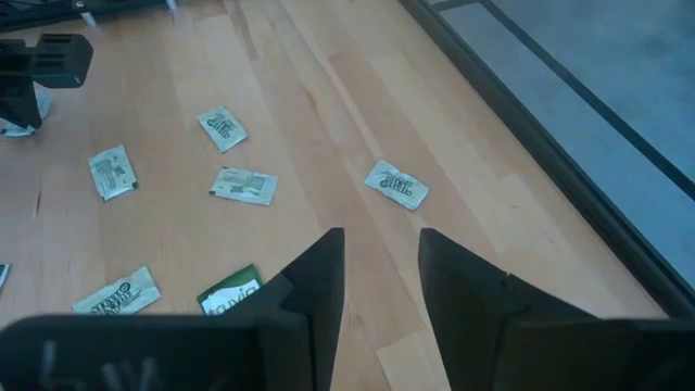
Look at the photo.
**Which side of the dark green packet near (232, 289) needs a block so the small packet near (110, 164) can't slide sideways into it, right or left, from the camera's view?**
left

**Would taping a card over the right half of the image leave the small packet near (110, 164) mostly uncovered?**
yes

**Suppose the white packet near (399, 186) is centered in the frame; which way should the camera turn to center the dark green packet near (232, 289) instead, left or right?**
left

**In a y-up frame laid over the photo, is the y component of the offset vector from the white packet near (399, 186) toward the dark green packet near (232, 289) negative or positive?**
negative

